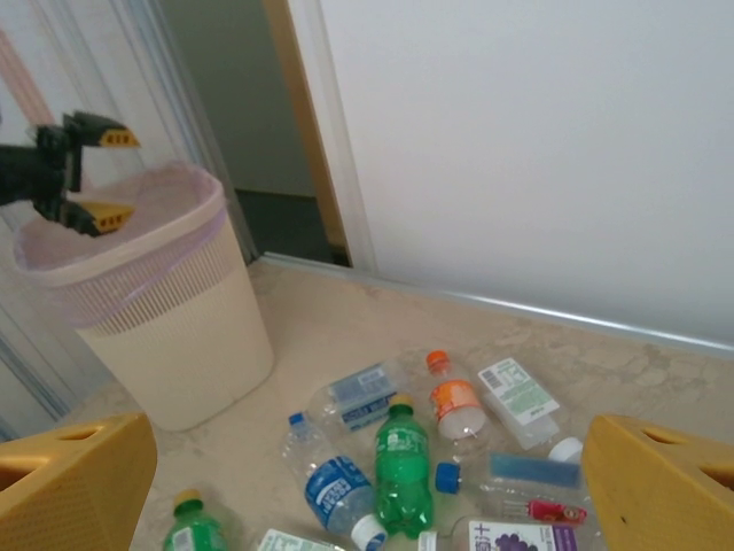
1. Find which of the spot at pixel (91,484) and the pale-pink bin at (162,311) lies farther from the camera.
the pale-pink bin at (162,311)
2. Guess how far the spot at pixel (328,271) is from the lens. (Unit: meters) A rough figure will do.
0.92 m
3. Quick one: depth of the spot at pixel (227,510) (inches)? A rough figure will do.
21 in
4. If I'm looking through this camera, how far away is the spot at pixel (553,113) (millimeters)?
606 mm
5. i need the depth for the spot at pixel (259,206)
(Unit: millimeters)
3305 mm
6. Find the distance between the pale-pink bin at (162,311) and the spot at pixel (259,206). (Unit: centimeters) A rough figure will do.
287 cm
